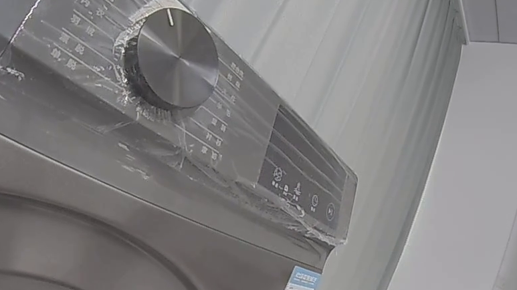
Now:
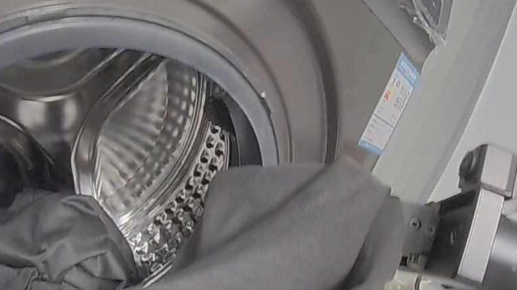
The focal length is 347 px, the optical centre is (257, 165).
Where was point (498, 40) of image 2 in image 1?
[429, 164]
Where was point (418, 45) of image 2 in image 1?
[315, 253]
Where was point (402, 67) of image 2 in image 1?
[297, 277]
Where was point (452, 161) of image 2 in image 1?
[393, 285]
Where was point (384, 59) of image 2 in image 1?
[271, 285]
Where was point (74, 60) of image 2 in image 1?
out of view
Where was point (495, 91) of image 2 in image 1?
[430, 213]
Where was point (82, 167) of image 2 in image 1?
out of view
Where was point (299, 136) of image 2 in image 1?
out of view
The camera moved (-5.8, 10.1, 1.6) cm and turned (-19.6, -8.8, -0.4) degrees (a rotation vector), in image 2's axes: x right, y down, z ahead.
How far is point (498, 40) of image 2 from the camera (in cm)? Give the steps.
In image 1: (429, 164)
Lens distortion: too large to triangulate
Depth ≈ 205.2 cm
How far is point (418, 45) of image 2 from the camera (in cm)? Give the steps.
In image 1: (315, 253)
Lens distortion: too large to triangulate
Depth ≈ 35.2 cm
